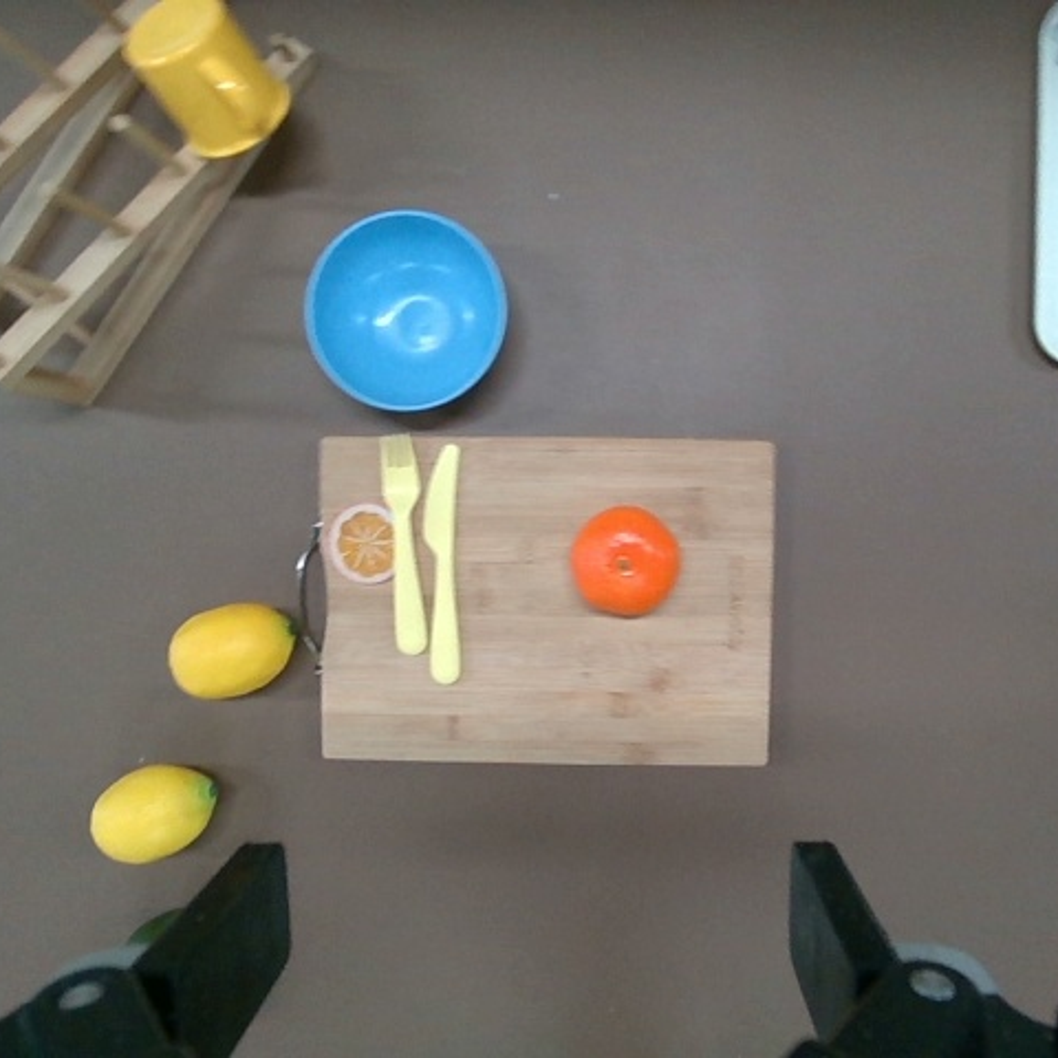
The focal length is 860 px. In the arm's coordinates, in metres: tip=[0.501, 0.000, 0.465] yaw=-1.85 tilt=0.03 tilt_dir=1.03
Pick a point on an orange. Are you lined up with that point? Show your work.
Orange: pixel (627, 560)
Going straight down, the gripper lands at: (601, 583)
Error right in the picture ≈ 0.018 m
Error up in the picture ≈ 0.014 m
Picture right, in the arm's axes = (cos(yaw), sin(yaw)) = (cos(-1.85), sin(-1.85)) = (-0.276, -0.961)
Picture up, in the arm's axes = (-sin(yaw), cos(yaw)) = (0.961, -0.276)
Move = error right · picture right + error up · picture up = 0.018 · (-0.276, -0.961) + 0.014 · (0.961, -0.276) = (0.008, -0.021) m
Goal = tip + move = (0.501, 0.000) + (0.008, -0.021) = (0.509, -0.021) m
Length of the move = √(0.008² + (-0.021)²) = 0.022 m
Lined up (within 0.02 m)? 0.022 ≥ 0.02, so no
